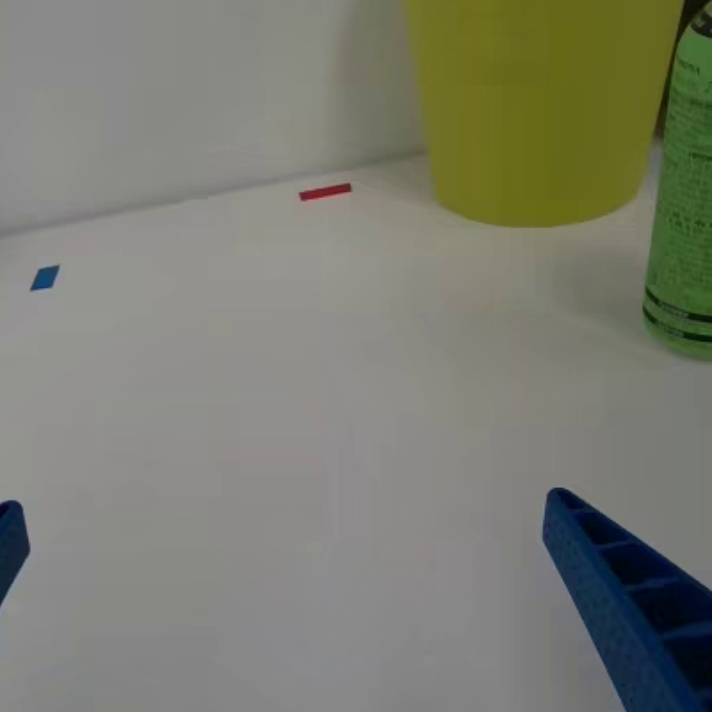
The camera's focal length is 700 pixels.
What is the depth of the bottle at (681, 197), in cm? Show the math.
Actual size ≈ 15.5 cm
Endpoints: (681, 34), (681, 349)
Size in pixels = 349 − 34 = 315 px
Distance from the camera = focal length × actual size ÷ size in pixels = 700 × 15.5 ÷ 315 = 34.4 cm
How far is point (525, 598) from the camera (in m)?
0.258
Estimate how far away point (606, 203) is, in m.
0.495
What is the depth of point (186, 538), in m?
0.313
